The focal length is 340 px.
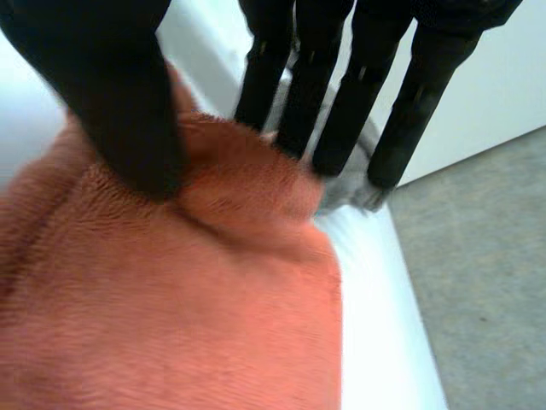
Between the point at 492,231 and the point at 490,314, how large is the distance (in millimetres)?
170

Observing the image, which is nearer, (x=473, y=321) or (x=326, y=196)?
(x=326, y=196)

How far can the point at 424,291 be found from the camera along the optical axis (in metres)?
0.671

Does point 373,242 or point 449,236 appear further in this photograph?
point 449,236

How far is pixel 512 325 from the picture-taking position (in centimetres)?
55.4

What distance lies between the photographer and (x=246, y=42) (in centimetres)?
40.1

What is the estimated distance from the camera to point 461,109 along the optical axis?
2.276 ft

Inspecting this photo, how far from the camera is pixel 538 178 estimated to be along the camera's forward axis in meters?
0.665

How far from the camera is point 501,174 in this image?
2.350 ft

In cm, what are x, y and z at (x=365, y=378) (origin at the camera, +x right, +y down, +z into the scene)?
(8.6, 15.9, 30.1)

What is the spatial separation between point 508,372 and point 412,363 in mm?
197

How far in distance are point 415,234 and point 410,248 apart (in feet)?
0.116

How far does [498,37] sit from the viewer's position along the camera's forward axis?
0.599 metres

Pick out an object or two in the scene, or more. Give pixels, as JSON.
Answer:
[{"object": "towel", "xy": [170, 325]}]

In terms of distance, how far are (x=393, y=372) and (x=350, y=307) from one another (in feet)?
0.345

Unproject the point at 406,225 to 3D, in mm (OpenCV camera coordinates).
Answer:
(319, 53, 784)

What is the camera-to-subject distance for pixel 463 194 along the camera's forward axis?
0.743 metres

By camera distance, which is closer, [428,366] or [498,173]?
[428,366]
